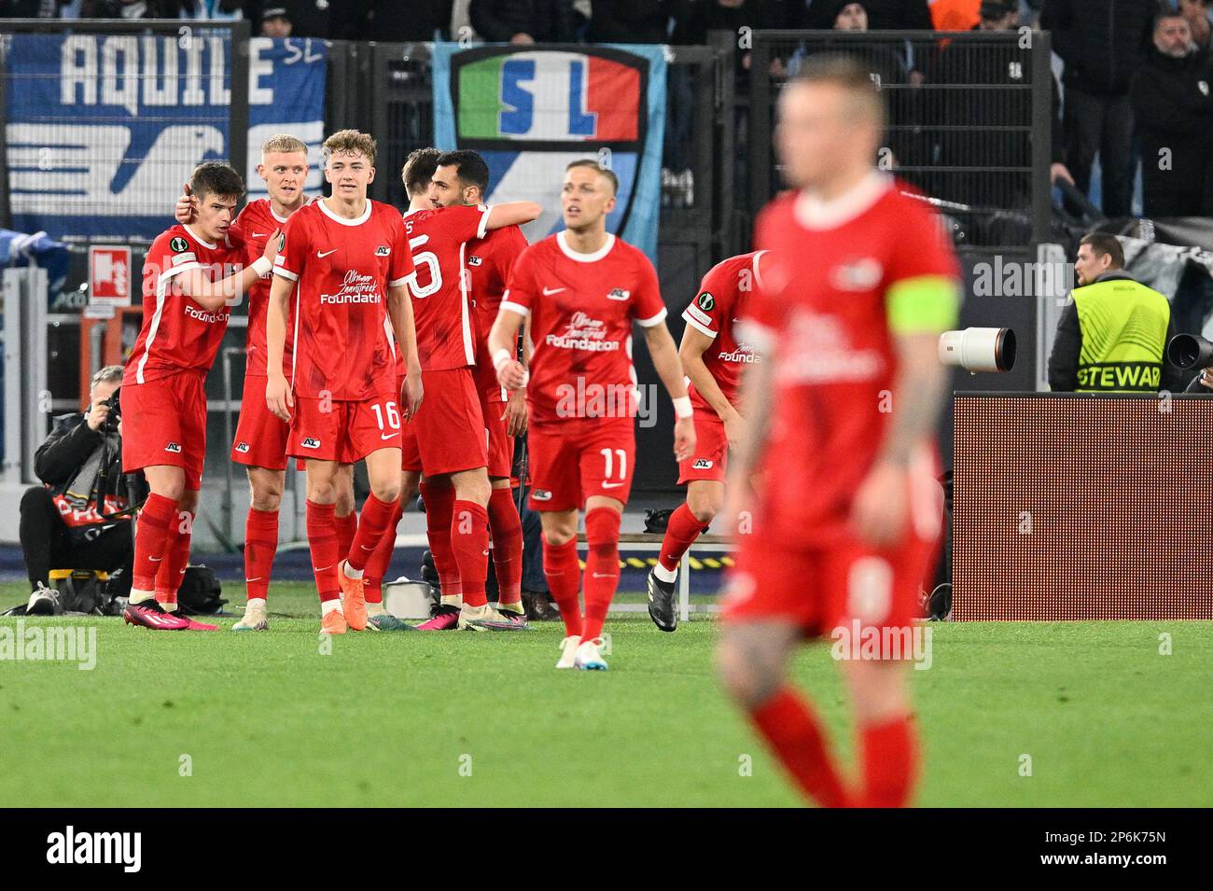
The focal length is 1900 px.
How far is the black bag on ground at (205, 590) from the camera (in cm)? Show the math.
Opposite edges: (201, 565), (201, 616)
Real size ≈ 29.7 cm
Apparent size = 616 − 565 = 51 px
Distance = focal length × real size / apparent size = 1900 × 29.7 / 51 = 1106.5 cm
